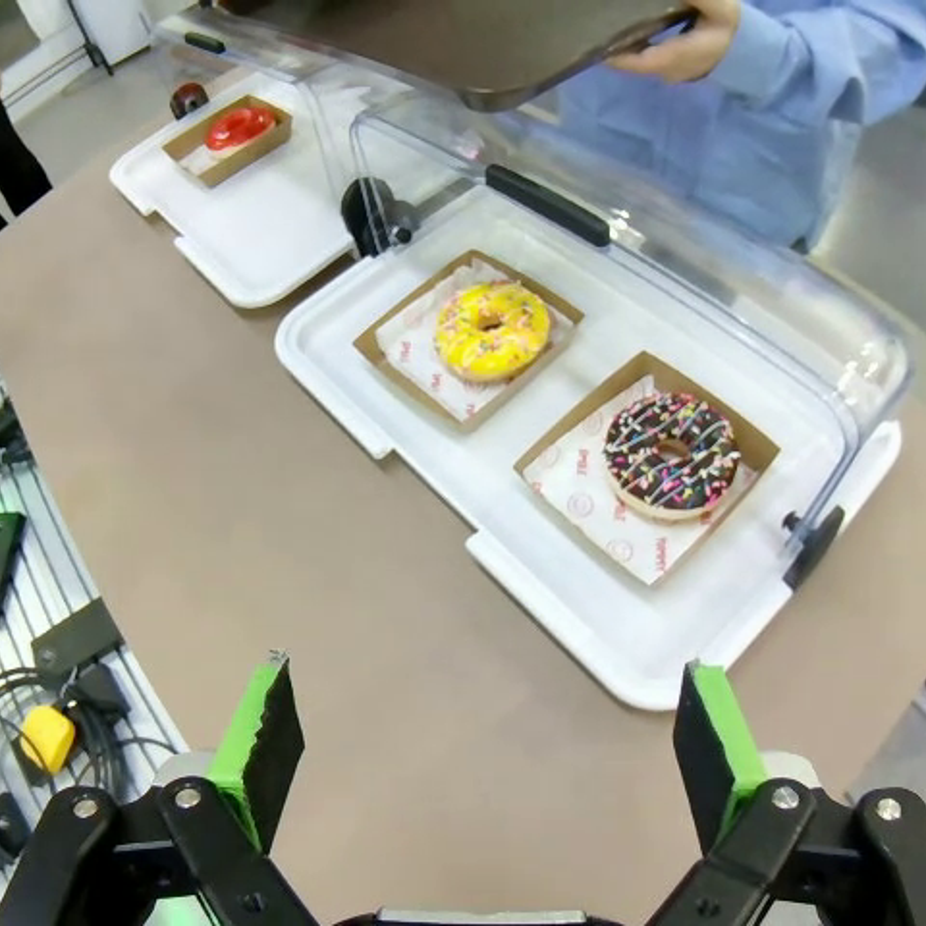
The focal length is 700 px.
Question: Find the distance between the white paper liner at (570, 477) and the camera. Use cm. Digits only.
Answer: 49.8

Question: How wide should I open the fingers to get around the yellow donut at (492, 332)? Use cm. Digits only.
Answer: 9.0

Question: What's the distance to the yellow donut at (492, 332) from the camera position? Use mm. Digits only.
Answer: 540

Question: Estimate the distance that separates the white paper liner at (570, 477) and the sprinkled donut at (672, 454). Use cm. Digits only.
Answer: 7.8

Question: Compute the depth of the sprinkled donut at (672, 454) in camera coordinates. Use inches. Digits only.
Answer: 18.0

